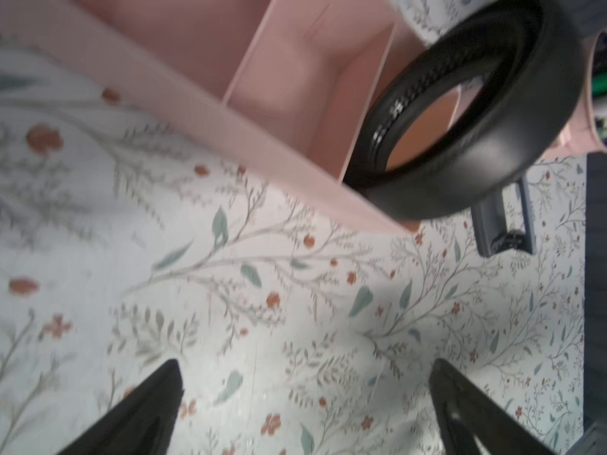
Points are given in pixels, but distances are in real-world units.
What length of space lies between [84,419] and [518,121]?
0.267 metres

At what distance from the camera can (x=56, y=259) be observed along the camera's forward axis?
14.2cm

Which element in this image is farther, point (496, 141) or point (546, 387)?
point (546, 387)

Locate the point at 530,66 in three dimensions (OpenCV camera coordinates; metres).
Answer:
(0.093, -0.062, 0.104)

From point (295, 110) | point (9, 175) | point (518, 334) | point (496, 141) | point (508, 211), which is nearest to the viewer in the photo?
point (496, 141)

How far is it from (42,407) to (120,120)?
158 millimetres

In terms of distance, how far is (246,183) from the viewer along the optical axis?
0.623ft

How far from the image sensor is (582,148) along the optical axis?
0.720 feet

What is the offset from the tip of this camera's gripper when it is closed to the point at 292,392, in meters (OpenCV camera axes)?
(-0.010, 0.077, 0.116)

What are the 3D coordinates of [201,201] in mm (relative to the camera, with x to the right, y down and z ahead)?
(-70, -17, 176)

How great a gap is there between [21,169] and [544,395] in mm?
696

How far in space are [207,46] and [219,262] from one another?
140 mm

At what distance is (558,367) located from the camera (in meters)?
0.451

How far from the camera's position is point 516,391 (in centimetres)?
38.6

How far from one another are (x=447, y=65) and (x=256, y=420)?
0.273 metres

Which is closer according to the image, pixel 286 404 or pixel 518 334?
pixel 286 404

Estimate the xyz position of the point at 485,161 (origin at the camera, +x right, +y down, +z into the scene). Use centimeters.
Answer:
(8.2, -2.8, 11.4)

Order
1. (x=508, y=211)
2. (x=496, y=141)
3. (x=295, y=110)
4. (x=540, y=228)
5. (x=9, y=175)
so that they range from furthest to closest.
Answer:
1. (x=540, y=228)
2. (x=508, y=211)
3. (x=295, y=110)
4. (x=9, y=175)
5. (x=496, y=141)

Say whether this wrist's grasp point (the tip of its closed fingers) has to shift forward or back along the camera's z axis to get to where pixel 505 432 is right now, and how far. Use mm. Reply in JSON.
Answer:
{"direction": "back", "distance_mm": 33}

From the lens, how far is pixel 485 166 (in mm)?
115

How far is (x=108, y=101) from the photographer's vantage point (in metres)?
0.150

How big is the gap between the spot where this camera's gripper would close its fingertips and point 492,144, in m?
0.118

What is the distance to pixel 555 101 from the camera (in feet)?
0.352

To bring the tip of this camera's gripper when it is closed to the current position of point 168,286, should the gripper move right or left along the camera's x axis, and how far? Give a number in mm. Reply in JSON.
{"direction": "left", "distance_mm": 89}

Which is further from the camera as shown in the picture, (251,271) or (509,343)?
(509,343)

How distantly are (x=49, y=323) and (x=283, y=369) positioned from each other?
6.01 inches

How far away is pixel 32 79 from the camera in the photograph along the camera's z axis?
0.136 meters
